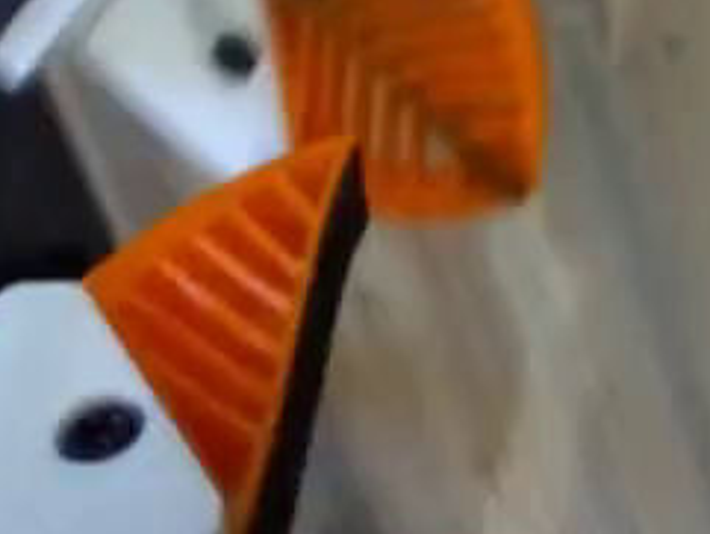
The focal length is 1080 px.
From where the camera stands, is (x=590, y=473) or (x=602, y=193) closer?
(x=602, y=193)

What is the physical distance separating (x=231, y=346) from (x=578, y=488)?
1.148 ft

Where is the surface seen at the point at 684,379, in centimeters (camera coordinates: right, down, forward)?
(13.7, 4.8, 44.2)

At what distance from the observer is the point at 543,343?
17.80 inches

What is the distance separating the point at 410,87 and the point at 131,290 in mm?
105

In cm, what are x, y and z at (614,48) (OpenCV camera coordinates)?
(9.8, -8.3, 40.0)

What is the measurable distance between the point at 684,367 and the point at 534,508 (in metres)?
0.095

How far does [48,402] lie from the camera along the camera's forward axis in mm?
142

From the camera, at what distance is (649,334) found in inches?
17.26

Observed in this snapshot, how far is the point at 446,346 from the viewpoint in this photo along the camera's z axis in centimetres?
46.4

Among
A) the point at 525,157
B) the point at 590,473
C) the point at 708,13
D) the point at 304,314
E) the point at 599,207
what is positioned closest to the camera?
the point at 304,314

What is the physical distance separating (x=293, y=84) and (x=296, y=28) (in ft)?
0.041

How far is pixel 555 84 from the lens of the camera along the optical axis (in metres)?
0.411

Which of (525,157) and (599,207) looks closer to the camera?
(525,157)

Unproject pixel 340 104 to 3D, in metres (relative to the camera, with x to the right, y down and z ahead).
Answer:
(-0.003, -0.037, 0.250)

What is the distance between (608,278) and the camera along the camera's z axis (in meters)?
0.435

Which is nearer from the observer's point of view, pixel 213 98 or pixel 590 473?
pixel 213 98

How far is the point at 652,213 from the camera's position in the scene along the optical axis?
1.378 ft

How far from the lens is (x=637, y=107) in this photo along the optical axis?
406mm

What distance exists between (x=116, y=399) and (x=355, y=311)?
12.90 inches

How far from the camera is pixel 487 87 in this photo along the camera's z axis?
243mm

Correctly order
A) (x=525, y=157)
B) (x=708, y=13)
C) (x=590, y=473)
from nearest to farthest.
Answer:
1. (x=525, y=157)
2. (x=708, y=13)
3. (x=590, y=473)
